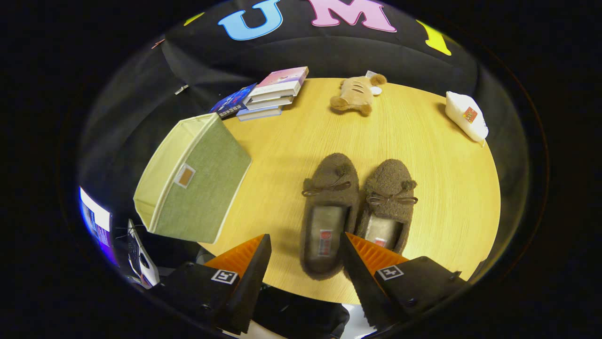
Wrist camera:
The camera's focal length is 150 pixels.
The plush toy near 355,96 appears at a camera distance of 34.5 cm.
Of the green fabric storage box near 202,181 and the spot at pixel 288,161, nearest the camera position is the green fabric storage box near 202,181.
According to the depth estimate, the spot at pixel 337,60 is 48.9 cm from the camera.
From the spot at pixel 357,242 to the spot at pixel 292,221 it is 17.6 cm.
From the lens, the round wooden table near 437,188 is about 22.4 cm away.
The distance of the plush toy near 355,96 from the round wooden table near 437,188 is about 32.3 cm.
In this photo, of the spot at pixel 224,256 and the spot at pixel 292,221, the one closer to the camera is the spot at pixel 224,256.
